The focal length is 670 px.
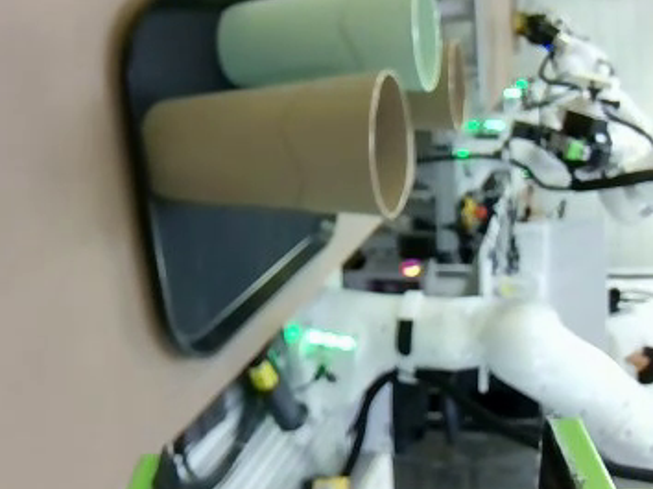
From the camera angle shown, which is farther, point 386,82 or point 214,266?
point 214,266

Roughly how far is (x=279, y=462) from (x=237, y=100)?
0.73m

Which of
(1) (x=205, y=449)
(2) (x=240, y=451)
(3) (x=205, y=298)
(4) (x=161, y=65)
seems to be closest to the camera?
(4) (x=161, y=65)

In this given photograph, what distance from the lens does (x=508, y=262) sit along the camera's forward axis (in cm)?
258.4

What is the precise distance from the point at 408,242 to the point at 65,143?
2231 millimetres

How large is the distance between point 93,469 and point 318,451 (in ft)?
2.62

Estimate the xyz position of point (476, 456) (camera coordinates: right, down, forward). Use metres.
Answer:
(1.014, 1.438, 4.328)

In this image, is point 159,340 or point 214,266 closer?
point 159,340

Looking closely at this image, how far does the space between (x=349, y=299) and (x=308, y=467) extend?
1.008 ft

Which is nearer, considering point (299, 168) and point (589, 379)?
point (299, 168)

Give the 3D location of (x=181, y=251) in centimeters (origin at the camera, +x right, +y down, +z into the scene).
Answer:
(-10.2, 0.6, 46.8)

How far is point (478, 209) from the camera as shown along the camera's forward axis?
245.3 centimetres

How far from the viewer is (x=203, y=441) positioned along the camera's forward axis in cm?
77.6

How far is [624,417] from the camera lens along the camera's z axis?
883 millimetres

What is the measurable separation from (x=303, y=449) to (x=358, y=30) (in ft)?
2.61

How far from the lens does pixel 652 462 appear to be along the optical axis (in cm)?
88.4

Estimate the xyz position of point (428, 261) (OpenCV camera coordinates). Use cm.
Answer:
(37.6, 6.3, 245.5)

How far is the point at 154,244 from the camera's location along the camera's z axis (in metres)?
0.42

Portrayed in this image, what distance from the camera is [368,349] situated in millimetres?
1005

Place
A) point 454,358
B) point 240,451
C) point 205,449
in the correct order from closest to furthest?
point 205,449 < point 240,451 < point 454,358

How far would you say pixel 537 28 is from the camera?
2.29 metres

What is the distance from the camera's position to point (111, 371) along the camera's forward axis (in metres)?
0.40

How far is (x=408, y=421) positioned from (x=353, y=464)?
4.695 ft
